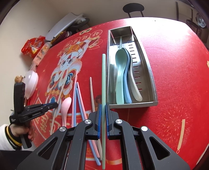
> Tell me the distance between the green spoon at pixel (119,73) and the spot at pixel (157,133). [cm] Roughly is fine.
16 centimetres
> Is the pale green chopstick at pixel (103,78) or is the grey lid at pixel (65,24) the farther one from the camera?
the grey lid
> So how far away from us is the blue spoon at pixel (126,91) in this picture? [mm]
158 millimetres
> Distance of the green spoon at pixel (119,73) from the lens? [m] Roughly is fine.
0.18 metres
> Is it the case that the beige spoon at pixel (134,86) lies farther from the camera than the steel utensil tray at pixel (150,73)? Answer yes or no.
yes
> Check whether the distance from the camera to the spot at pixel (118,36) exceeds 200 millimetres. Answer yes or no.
yes
